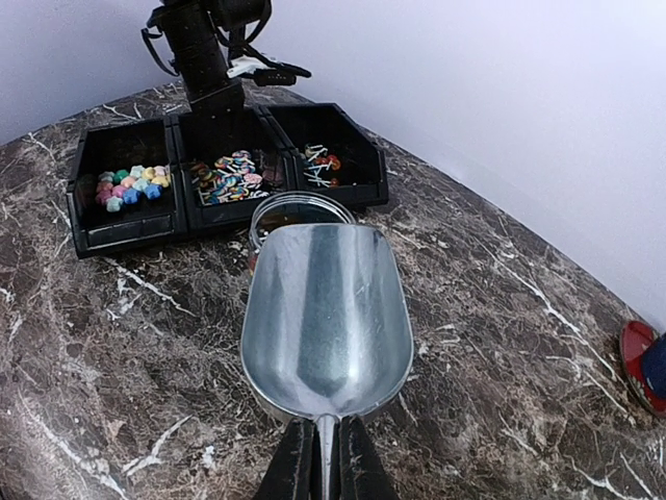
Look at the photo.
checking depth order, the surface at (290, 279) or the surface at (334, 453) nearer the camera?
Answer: the surface at (334, 453)
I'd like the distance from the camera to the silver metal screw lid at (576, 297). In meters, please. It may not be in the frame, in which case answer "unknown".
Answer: unknown
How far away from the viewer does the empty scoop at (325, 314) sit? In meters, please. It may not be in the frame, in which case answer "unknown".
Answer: approx. 0.140 m
